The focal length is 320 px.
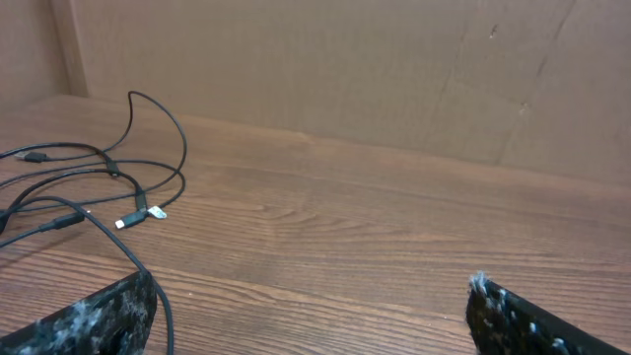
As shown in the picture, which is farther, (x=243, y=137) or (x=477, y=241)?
(x=243, y=137)

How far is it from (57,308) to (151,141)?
0.312 m

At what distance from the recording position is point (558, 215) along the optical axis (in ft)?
1.575

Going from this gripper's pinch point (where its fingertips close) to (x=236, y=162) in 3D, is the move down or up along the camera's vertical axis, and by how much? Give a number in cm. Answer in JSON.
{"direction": "up", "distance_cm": 5.8}

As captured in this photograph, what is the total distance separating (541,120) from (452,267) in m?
0.392

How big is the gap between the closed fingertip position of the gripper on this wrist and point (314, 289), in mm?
219

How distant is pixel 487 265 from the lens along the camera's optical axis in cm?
36.2

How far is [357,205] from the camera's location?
17.04 inches

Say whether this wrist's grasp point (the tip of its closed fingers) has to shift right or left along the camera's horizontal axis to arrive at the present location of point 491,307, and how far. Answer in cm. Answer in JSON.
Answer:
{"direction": "right", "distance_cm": 4.7}

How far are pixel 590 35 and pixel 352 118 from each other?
396 millimetres

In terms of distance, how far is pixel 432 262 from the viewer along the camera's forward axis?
355mm

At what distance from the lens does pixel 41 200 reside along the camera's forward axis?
347mm

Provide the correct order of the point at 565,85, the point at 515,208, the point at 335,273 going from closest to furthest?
the point at 335,273
the point at 515,208
the point at 565,85

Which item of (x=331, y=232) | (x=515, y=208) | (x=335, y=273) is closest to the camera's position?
(x=335, y=273)

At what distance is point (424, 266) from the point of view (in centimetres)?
34.8

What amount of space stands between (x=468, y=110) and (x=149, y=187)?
532 mm

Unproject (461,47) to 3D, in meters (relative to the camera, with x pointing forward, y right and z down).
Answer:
(0.527, 0.241, -0.216)

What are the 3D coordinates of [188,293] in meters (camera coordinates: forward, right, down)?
(0.280, -0.112, 0.101)

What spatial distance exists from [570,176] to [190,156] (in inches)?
27.22

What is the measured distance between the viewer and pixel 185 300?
274mm

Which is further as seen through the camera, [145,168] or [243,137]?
[243,137]

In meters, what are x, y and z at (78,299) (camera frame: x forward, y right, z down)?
(0.261, -0.196, 0.100)

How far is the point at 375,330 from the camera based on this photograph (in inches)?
10.75

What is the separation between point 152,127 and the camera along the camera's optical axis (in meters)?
0.556

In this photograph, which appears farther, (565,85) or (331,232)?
(565,85)

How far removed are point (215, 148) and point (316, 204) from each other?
0.691 feet

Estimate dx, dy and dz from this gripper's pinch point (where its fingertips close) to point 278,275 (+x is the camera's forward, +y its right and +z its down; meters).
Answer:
(0.216, -0.036, 0.061)
